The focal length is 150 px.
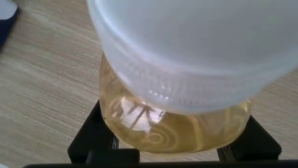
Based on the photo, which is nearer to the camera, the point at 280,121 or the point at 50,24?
the point at 280,121

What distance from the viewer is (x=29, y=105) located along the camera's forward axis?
0.662 ft

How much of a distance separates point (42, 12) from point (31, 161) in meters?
0.211

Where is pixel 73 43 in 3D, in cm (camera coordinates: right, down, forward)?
(-10.7, -5.6, 21.6)

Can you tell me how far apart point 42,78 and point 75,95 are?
0.181 ft

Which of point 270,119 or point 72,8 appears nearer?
point 270,119

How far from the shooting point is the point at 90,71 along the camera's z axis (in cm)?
20.6

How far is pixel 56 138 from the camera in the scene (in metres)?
0.192

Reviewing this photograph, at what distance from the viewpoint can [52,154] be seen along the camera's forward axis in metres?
0.189

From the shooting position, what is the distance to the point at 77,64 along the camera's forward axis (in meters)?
0.209

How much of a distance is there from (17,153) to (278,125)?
32.3 cm

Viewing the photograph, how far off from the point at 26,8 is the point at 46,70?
4.38 inches

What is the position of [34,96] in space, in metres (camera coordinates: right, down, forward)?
(-0.154, 0.018, 0.204)

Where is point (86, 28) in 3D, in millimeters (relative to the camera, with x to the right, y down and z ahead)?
(-91, -80, 219)

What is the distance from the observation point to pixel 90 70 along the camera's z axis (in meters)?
0.206

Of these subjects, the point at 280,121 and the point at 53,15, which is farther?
the point at 53,15

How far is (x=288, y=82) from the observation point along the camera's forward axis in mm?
190

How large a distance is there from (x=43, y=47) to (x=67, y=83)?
6.7 cm

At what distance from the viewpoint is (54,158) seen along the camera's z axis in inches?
7.40

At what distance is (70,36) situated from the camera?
8.61 inches
